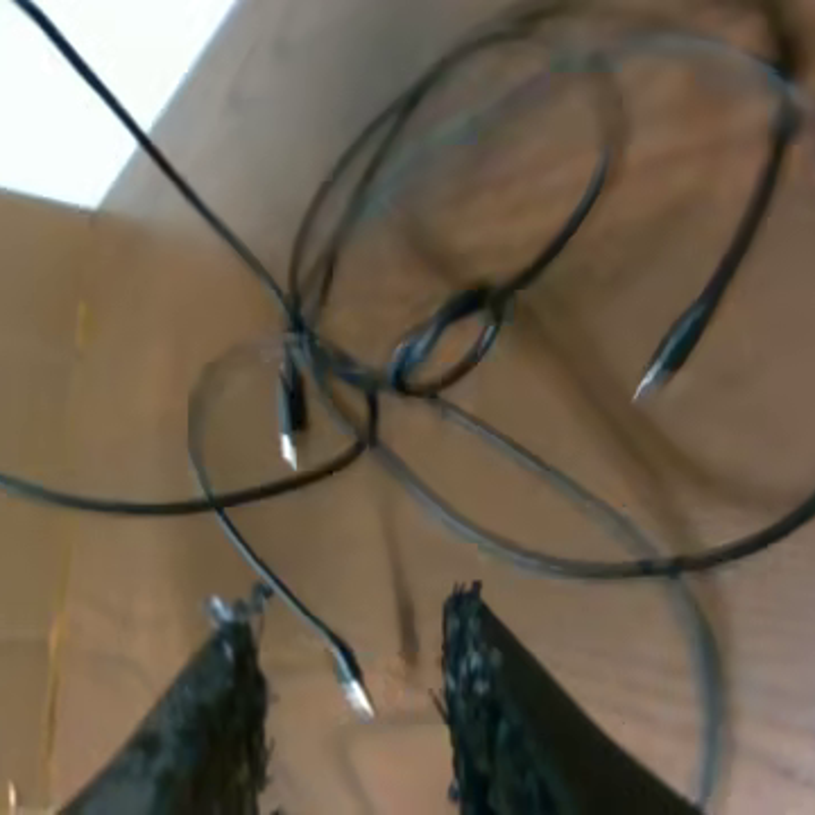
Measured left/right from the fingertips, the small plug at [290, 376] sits 2.5 cm left.
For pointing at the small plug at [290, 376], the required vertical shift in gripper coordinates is down.
